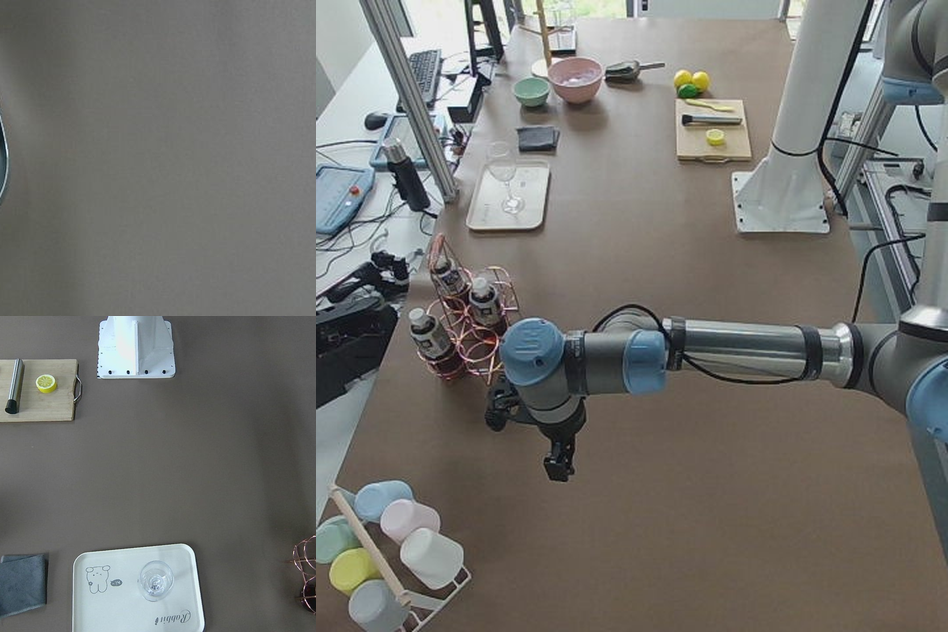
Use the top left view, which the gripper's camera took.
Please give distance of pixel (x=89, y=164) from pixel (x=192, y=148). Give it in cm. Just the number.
7.4
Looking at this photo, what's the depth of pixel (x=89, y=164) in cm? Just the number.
34.2
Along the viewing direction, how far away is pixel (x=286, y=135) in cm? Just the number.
34.6
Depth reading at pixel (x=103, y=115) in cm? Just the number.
33.9
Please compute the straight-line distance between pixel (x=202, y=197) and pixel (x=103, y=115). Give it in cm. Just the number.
9.2
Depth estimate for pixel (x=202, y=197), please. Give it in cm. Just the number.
34.8
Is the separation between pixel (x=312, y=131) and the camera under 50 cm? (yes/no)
Yes.
